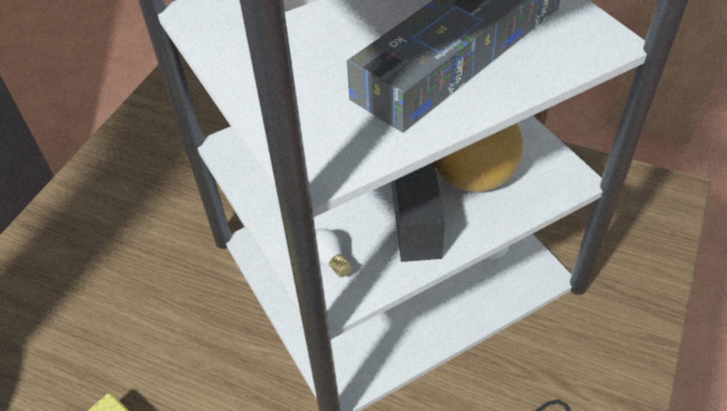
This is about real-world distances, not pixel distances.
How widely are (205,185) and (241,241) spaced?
101 mm

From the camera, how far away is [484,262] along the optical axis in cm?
78.7

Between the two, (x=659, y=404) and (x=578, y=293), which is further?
(x=578, y=293)

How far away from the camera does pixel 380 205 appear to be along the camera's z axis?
0.65 m

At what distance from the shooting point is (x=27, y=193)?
170.4cm

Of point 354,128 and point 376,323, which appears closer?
point 354,128

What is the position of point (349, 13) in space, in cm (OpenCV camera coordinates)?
(-1.1, -15.0, 57.7)

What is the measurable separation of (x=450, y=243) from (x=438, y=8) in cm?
19.9

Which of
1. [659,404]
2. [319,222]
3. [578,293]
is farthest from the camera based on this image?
[578,293]

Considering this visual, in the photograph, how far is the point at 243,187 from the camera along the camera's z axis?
2.187 feet

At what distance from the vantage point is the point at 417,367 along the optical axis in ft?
2.33

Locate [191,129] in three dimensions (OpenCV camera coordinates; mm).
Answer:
(-158, -70, 682)

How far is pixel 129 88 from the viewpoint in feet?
7.18

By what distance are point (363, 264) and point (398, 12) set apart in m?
0.20

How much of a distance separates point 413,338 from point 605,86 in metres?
1.60

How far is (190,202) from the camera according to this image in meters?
0.87

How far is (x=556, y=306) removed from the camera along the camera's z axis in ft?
2.49
